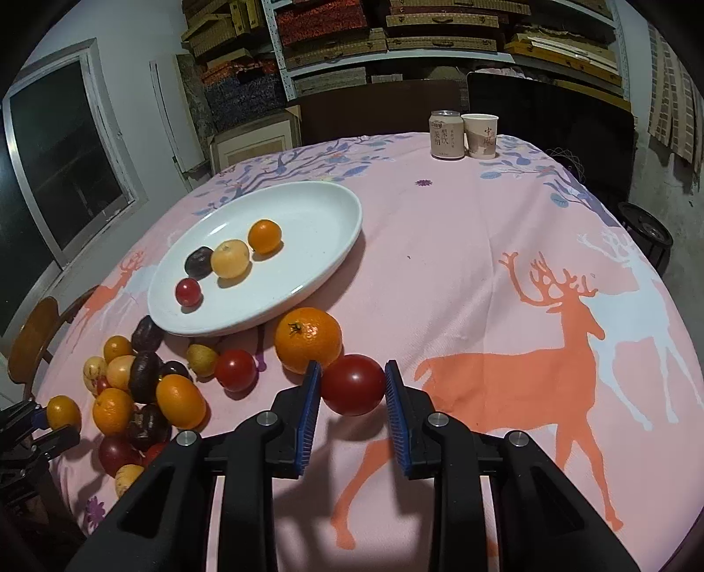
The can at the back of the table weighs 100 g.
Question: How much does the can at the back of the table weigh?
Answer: 100 g

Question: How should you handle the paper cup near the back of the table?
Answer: Grip it lightly and keep it upright

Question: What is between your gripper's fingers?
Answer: A round, shiny red fruit

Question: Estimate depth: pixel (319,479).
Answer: About 125 mm from the camera.

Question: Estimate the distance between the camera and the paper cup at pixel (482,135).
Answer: The camera is 385 mm from the paper cup at pixel (482,135).

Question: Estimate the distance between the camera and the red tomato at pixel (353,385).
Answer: Roughly 112 mm from the viewpoint.

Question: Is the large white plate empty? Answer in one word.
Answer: No

